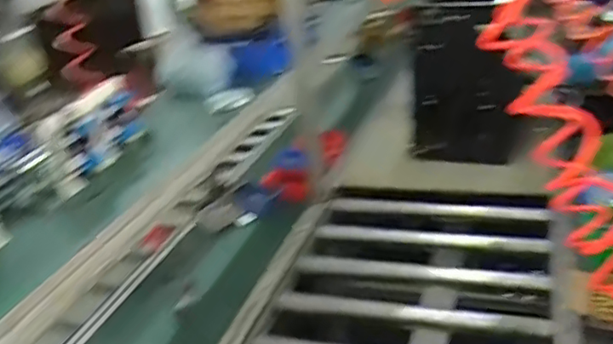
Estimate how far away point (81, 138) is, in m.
1.089
